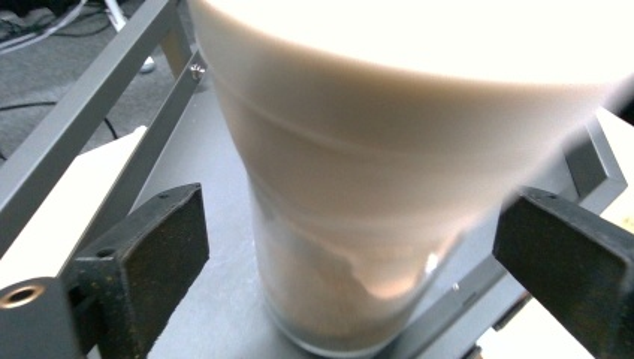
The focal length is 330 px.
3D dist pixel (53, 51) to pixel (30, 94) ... 29.6 centimetres
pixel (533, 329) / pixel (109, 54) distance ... 36.4 centimetres
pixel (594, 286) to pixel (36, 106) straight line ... 179.5 centimetres
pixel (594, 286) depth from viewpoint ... 6.5 centimetres
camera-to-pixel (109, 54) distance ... 20.5 centimetres
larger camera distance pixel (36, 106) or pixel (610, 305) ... pixel (36, 106)
